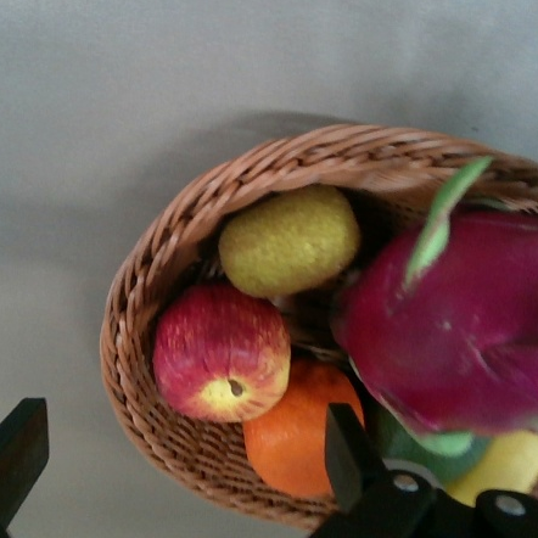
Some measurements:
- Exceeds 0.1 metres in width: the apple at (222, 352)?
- no
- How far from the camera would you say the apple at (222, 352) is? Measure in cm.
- 21.8 centimetres
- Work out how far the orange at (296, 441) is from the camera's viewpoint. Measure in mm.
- 244 millimetres
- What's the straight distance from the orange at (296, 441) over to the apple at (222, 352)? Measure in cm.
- 7.0 centimetres
